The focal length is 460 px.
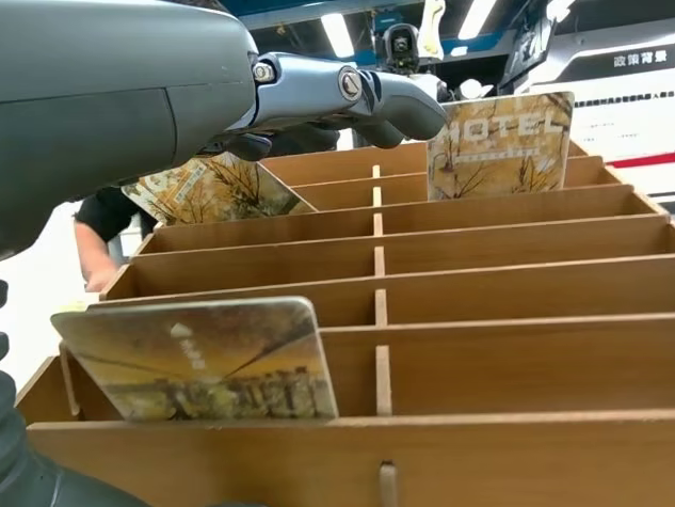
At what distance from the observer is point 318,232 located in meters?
0.17

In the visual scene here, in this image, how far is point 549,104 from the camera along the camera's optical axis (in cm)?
15.9

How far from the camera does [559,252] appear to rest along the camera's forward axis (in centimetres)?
14.5

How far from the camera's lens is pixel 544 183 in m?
0.17

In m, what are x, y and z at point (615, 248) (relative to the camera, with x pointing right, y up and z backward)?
(0.085, 0.002, -0.144)

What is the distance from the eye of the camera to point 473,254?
0.15 meters

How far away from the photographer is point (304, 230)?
16.6 centimetres

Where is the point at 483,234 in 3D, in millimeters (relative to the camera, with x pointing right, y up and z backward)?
(45, 6, -145)

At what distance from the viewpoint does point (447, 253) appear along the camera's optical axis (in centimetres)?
14.7

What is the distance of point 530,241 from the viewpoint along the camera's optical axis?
0.14 m

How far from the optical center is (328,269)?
14.9 cm

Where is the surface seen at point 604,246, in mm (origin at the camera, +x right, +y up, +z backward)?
(82, 2, -144)
